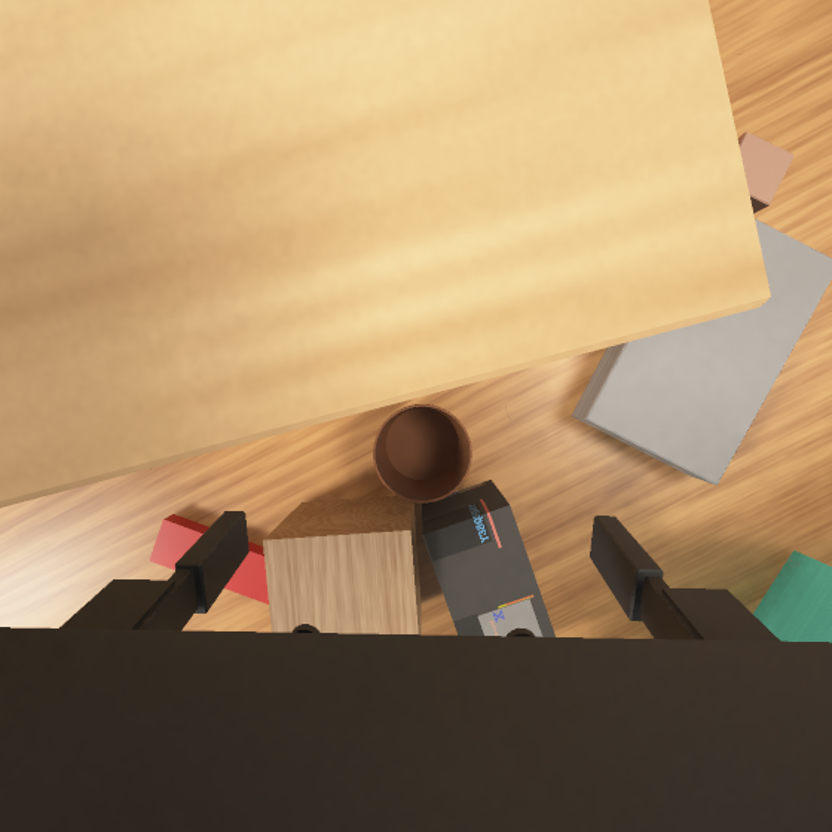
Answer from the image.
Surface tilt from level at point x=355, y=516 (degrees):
90
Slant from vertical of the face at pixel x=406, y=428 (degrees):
90
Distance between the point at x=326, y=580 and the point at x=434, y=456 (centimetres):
9
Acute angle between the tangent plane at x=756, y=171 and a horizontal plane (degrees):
0
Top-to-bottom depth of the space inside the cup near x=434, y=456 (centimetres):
3
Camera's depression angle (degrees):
86
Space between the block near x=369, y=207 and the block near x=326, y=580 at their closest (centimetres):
4
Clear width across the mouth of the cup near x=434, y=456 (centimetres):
4
